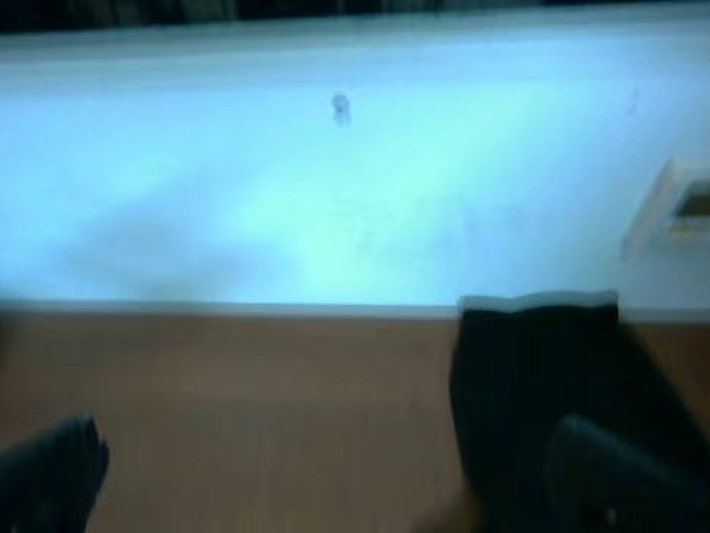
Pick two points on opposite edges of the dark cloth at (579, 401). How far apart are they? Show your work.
Actual size ≈ 28.1 cm
Edges: (457, 434), (665, 379)
Size in the image = √((665 − 457)² + (434 − 379)²) = 215 px
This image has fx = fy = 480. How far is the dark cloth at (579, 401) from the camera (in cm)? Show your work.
Distance = focal length × actual size / size in the image = 480 × 28.1 / 215 = 62.7 cm
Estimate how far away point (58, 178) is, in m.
0.573
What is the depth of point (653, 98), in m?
0.457
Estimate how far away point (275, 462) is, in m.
0.579
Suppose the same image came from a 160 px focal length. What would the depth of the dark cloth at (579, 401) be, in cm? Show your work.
Distance = focal length × actual size / size in the image = 160 × 28.1 / 215 = 20.9 cm
